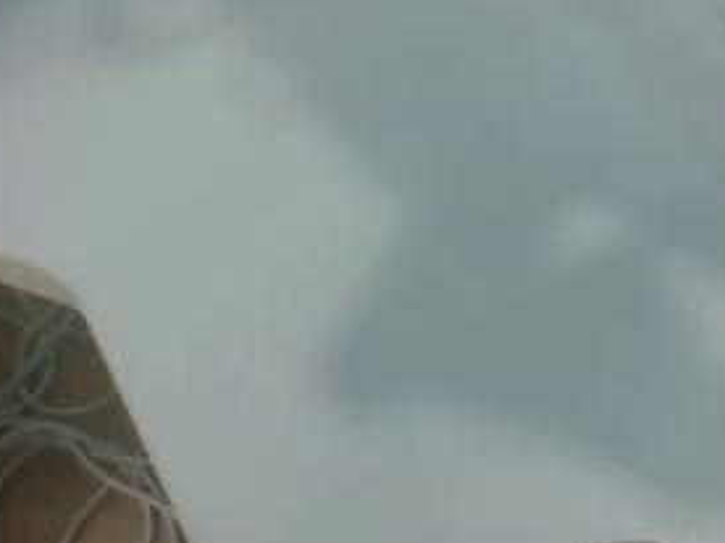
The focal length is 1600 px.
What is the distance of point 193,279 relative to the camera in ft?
1.340

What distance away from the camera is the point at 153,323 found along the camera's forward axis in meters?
0.403

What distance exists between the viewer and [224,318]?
39.6cm

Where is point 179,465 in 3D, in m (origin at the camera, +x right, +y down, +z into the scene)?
(-0.042, 0.045, 0.370)

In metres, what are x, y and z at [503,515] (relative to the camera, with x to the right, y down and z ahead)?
(0.029, 0.051, 0.332)

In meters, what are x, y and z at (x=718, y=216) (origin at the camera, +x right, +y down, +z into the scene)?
(0.081, -0.013, 0.365)

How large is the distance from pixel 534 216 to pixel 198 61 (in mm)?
132

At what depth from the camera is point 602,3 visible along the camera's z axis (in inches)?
16.79

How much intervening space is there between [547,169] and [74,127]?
15.1cm

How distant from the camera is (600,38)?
0.417 m

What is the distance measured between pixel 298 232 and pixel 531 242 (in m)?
0.064

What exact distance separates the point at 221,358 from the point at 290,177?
0.195 feet

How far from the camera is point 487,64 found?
0.426 meters

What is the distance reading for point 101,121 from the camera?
1.524 ft

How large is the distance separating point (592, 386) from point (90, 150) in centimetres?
17.9

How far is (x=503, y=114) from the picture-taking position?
411mm

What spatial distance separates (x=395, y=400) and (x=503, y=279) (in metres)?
0.039

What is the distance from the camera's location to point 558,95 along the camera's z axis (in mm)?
408
